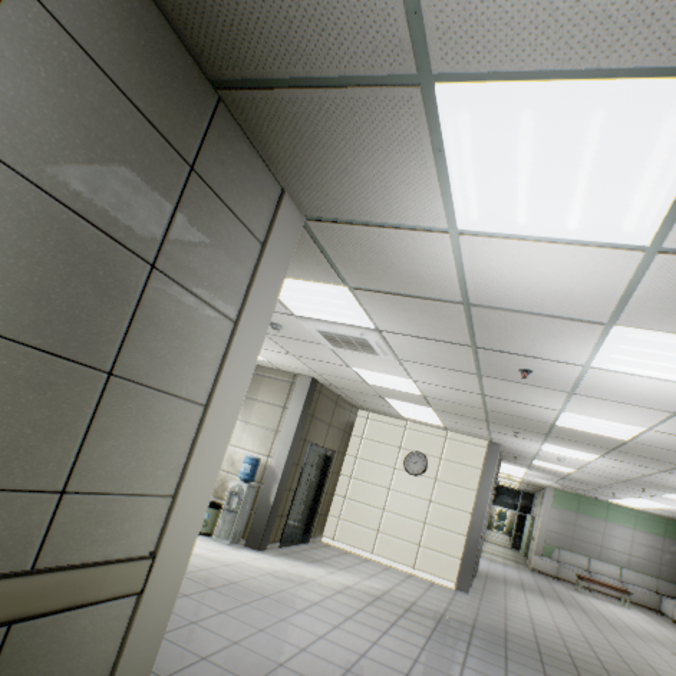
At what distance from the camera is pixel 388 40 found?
168 centimetres

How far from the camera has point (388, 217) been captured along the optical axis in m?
2.73

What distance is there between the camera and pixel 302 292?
440cm

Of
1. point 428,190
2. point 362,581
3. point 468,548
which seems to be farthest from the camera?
point 468,548

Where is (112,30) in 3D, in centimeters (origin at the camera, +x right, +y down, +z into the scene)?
(-78, -106, 174)

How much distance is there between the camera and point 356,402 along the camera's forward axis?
1051 centimetres

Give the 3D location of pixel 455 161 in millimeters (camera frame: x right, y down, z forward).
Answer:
(536, -785, 2117)

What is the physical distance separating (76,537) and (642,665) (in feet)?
31.8

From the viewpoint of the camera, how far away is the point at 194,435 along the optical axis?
2435mm

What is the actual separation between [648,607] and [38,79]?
20948mm

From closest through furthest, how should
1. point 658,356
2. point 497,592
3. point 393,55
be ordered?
point 393,55, point 658,356, point 497,592

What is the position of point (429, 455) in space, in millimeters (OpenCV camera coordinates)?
(2185, 2803, 10536)

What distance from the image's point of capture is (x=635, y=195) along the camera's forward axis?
1.96m

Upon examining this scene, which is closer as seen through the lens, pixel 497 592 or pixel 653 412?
pixel 653 412

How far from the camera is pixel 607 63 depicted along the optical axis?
1491mm

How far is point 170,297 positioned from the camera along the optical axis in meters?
2.15

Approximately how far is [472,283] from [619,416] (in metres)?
3.39

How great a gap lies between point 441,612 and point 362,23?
807cm

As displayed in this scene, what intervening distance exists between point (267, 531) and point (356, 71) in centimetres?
787

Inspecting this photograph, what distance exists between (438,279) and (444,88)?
5.29 feet

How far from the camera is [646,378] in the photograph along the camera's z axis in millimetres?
3827

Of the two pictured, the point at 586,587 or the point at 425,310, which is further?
the point at 586,587

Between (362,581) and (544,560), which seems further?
(544,560)
